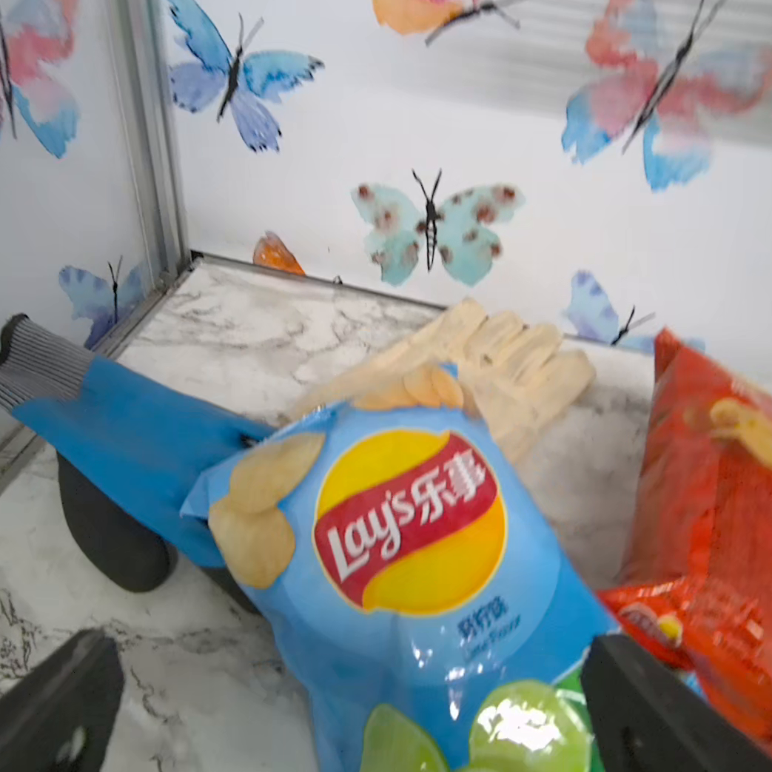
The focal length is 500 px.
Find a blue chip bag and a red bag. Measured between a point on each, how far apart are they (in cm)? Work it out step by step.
Blue chip bag: pixel (429, 607), depth ≈ 17.4 cm
Red bag: pixel (765, 570), depth ≈ 19.7 cm
Difference in the image plane ≈ 13.7 cm
Depth difference = 19.7 − 17.4 = 2.3 cm
Straight-line distance = √(difference in the image plane² + depth difference²) = √(13.7² + 2.3²) = 13.9 cm
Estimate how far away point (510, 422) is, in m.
0.344
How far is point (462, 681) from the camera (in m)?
0.166
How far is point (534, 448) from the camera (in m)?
0.347
